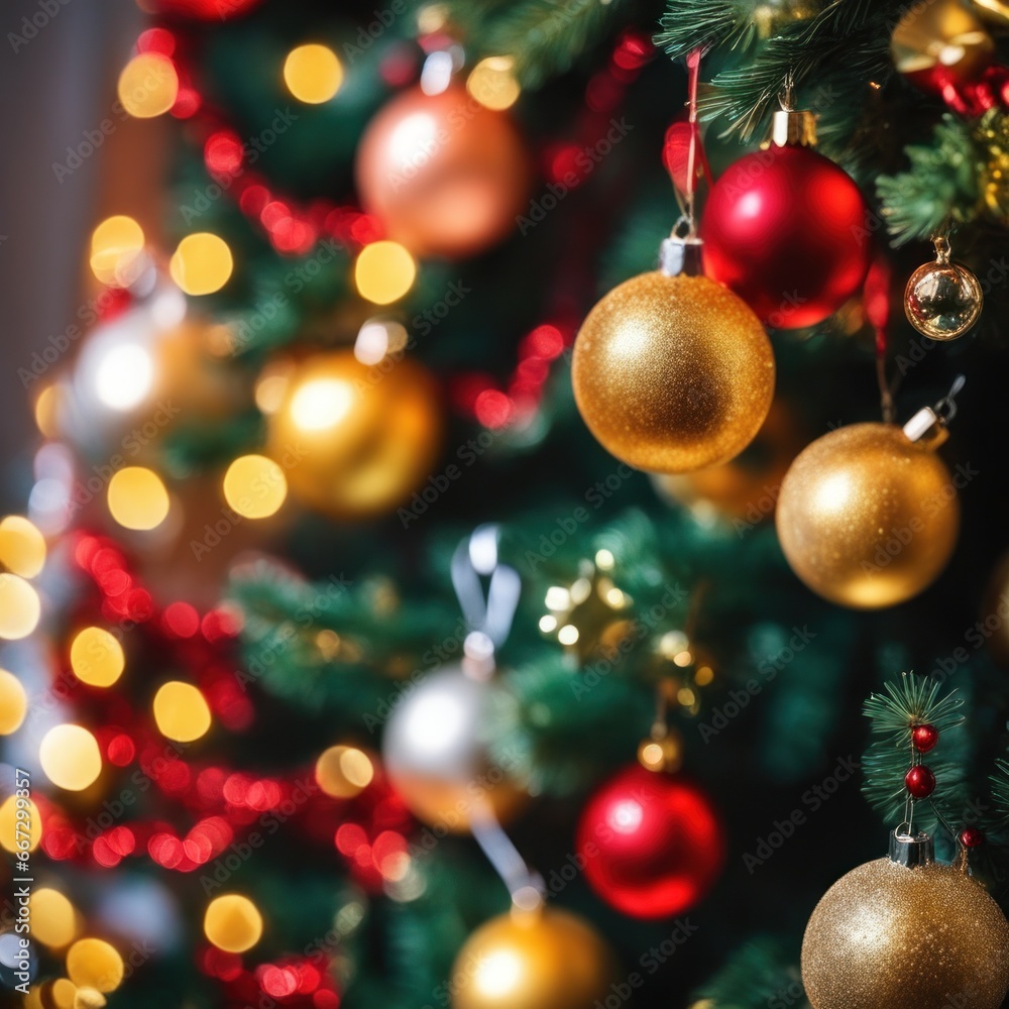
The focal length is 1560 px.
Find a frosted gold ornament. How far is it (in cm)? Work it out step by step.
Location: (672, 368)
Edge pixels: (668, 239), (678, 471)
Span in pixels = √((678 − 668)² + (471 − 239)²) = 232 px
Physical span ≈ 7.3 cm
Distance = focal length × physical span ÷ span in pixels = 1560 × 7.3 ÷ 232 = 49.1 cm
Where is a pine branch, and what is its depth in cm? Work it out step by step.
Location: (898, 748)
Edge pixels: (912, 675), (926, 828)
Span in pixels = √((926 − 912)² + (828 − 675)²) = 154 px
Physical span ≈ 4.9 cm
Distance = focal length × physical span ÷ span in pixels = 1560 × 4.9 ÷ 154 = 49.6 cm
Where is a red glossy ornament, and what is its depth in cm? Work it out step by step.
Location: (787, 234)
Edge pixels: (753, 153), (823, 319)
Span in pixels = √((823 − 753)² + (319 − 153)²) = 180 px
Physical span ≈ 5.5 cm
Distance = focal length × physical span ÷ span in pixels = 1560 × 5.5 ÷ 180 = 47.7 cm
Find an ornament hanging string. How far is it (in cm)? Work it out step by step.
Location: (686, 153)
Edge pixels: (682, 236), (692, 50)
Span in pixels = √((692 − 682)² + (236 − 50)²) = 186 px
Physical span ≈ 6.3 cm
Distance = focal length × physical span ÷ span in pixels = 1560 × 6.3 ÷ 186 = 52.8 cm
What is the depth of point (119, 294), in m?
0.746
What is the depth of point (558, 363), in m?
0.686
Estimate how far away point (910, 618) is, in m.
0.665
